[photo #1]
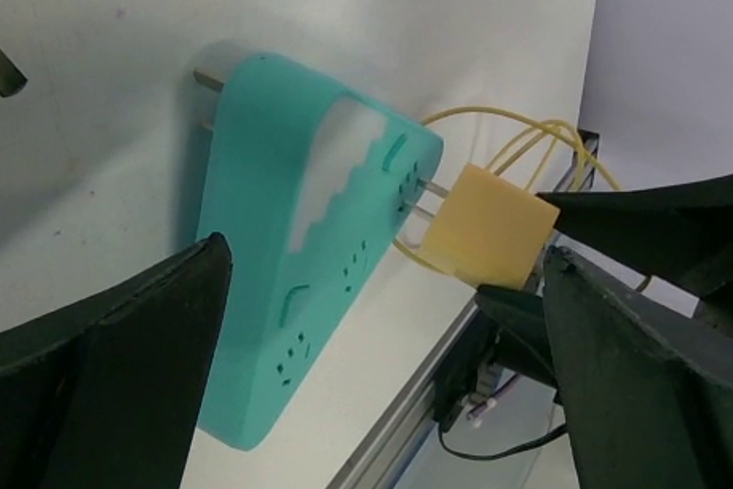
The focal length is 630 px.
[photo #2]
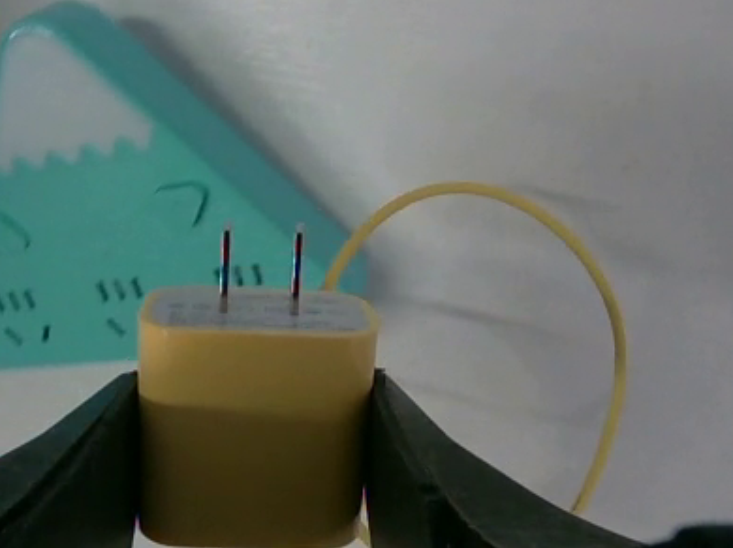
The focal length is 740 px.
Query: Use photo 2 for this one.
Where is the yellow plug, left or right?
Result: left
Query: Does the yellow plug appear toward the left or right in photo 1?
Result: right
